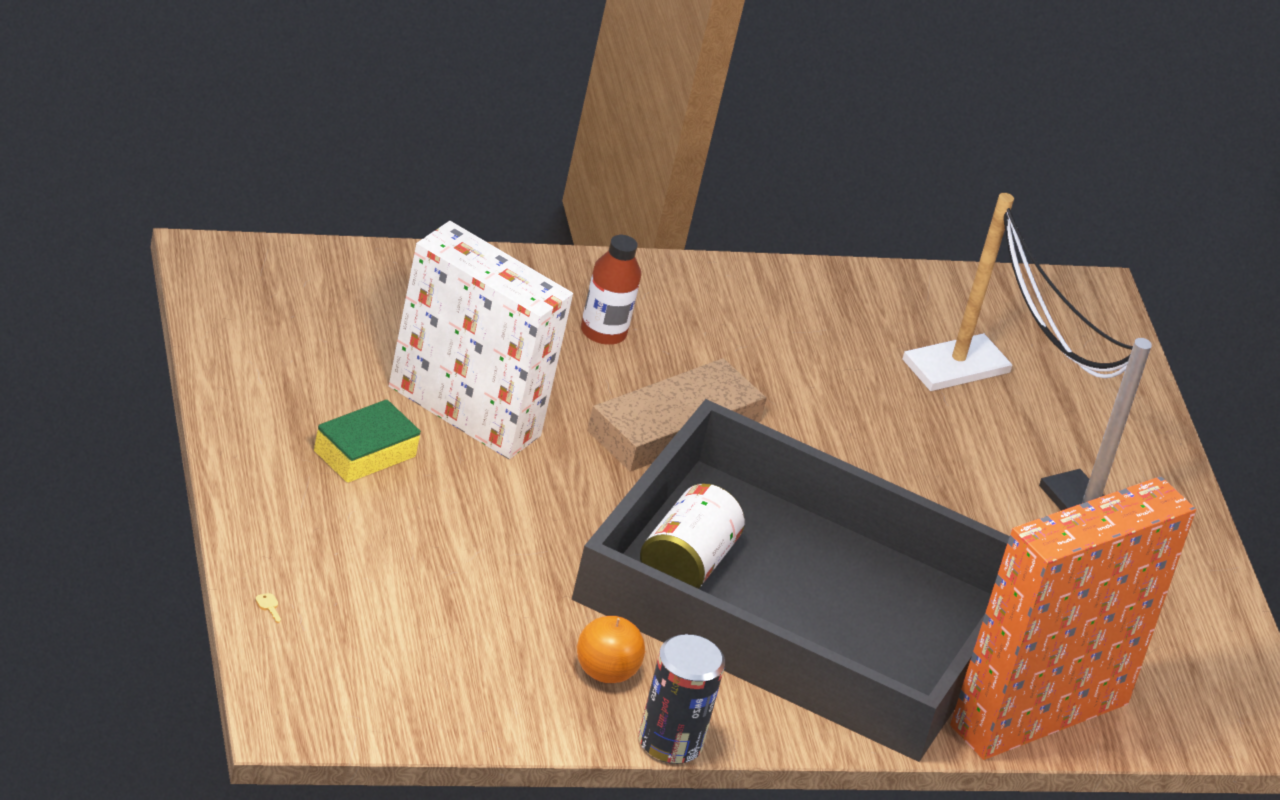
Hey, which is nearer the camera, the spot at pixel x=575, y=241 or the bottle at x=612, y=293?
Answer: the bottle at x=612, y=293
I need to know which of the spot at pixel x=310, y=128 and the box at x=668, y=409 is farther from the camera.
Answer: the spot at pixel x=310, y=128
What is the distance between the box at x=668, y=409 and the bottle at x=612, y=293, measured point to point? Roughly is fine. Write numbers in words.
Answer: sixteen centimetres
